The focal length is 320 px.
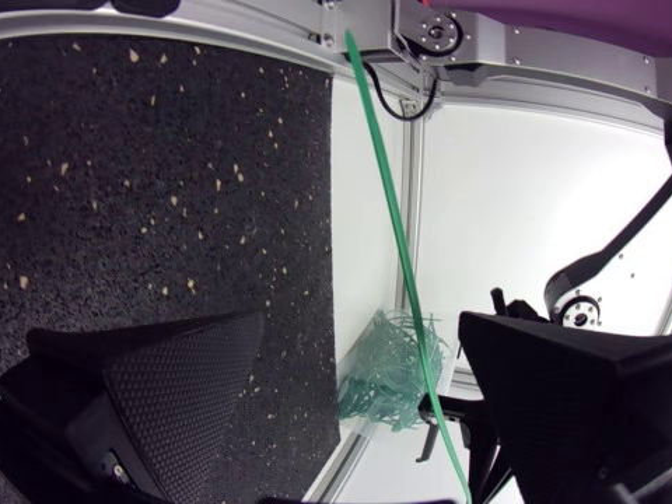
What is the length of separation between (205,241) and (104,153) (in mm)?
95

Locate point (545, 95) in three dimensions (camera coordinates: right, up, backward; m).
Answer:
(0.392, 0.295, -0.454)

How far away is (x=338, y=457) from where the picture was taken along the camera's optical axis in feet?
1.854

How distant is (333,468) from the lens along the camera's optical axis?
53.8 centimetres

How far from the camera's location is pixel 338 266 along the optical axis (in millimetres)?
435

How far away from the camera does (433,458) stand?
1.919 feet

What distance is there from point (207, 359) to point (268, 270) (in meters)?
0.208

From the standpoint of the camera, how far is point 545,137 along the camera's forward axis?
0.528m

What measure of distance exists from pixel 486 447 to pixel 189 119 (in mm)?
299

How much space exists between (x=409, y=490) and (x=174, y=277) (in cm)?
63.5

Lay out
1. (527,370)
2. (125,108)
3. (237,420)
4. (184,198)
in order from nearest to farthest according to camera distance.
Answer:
(527,370) → (125,108) → (184,198) → (237,420)

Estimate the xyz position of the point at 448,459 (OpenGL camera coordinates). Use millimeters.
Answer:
(240, -476, -575)

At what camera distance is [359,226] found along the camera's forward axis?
1.571 ft

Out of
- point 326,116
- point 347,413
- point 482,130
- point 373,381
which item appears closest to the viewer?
point 326,116

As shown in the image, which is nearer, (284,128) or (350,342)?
(284,128)

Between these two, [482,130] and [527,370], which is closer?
[527,370]

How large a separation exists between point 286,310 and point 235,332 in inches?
9.14

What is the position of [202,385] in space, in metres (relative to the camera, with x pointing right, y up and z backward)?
(-0.033, -0.033, -0.068)

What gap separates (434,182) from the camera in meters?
0.677

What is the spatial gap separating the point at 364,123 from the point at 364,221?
0.152 metres

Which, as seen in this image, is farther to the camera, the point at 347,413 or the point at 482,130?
the point at 482,130

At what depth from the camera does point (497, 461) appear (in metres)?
0.166

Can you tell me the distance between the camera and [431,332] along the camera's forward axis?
554 mm
